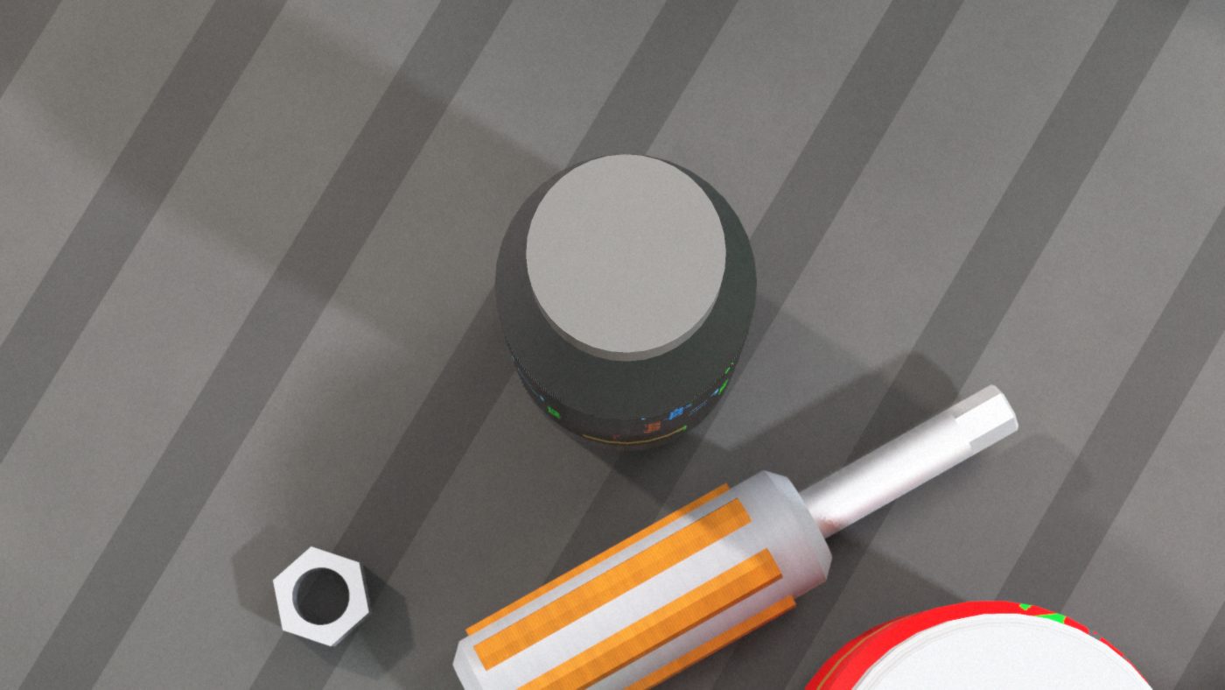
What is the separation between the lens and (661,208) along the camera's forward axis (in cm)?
47.2

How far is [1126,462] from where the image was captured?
58.6 cm

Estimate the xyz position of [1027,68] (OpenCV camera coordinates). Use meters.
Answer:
(0.078, -0.052, 0.594)

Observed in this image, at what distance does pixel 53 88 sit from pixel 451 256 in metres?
0.082

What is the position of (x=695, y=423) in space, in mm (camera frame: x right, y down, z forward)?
(15, 14, 576)

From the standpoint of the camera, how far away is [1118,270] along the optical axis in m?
0.590

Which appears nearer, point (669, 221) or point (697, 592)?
point (669, 221)

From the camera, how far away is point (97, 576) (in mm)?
584

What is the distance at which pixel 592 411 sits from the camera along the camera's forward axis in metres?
0.508

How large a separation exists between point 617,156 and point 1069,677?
10.7 cm

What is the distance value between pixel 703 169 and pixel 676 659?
9.4 cm

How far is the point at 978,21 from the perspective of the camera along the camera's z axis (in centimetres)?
59.5

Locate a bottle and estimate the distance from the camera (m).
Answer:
(626, 299), 0.471 m

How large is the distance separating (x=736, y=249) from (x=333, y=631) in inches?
4.85

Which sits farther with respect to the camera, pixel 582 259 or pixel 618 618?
pixel 618 618

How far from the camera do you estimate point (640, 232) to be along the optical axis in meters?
0.472

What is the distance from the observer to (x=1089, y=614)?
58.3 centimetres
